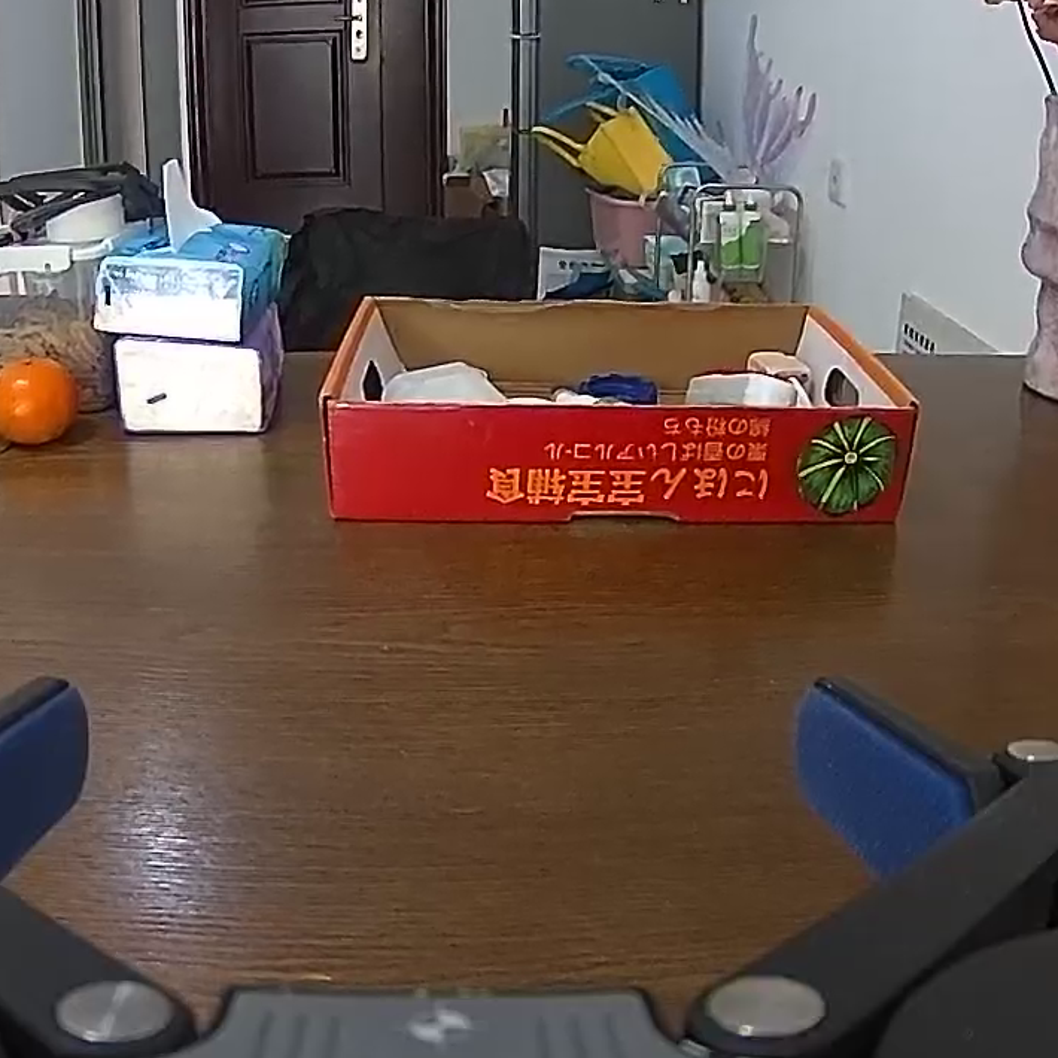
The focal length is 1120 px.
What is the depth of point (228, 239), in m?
0.747
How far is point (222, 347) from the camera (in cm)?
70.7
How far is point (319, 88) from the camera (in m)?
4.745
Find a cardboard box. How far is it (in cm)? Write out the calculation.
Position in the image: (395, 464)
Edge pixels: (322, 410), (917, 414)
Size in the image = √((917 - 322)² + (414 - 410)²) = 595 px
Real size ≈ 31.9 cm
Depth = focal length × real size / size in the image = 1120 × 31.9 / 595 = 60.0 cm
